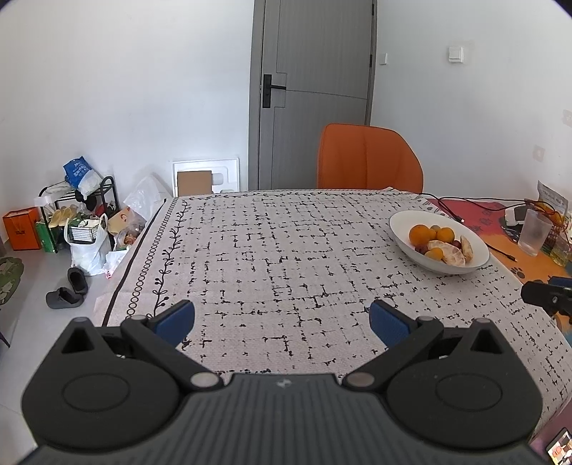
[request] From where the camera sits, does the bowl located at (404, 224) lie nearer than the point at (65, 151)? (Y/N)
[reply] Y
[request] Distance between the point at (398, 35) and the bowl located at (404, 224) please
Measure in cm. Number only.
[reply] 155
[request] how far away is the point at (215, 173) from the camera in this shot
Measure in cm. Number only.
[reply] 175
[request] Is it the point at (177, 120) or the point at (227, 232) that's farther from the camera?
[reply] point at (177, 120)
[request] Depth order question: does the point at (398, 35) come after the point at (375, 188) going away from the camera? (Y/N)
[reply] Y
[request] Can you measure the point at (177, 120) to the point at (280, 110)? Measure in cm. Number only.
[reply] 70
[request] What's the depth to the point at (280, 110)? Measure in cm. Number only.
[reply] 165
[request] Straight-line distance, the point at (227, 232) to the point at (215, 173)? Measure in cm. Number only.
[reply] 141
